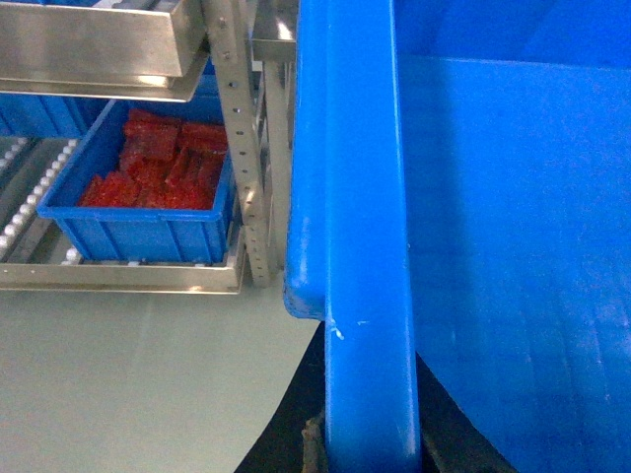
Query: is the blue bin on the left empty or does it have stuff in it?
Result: It has some red stuff in it.
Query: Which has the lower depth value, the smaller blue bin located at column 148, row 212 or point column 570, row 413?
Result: Point column 570, row 413
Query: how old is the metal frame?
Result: can't tell from the photo
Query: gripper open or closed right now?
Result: Can't tell, there's a dark part at the bottom edge but no clearly visible jaws.
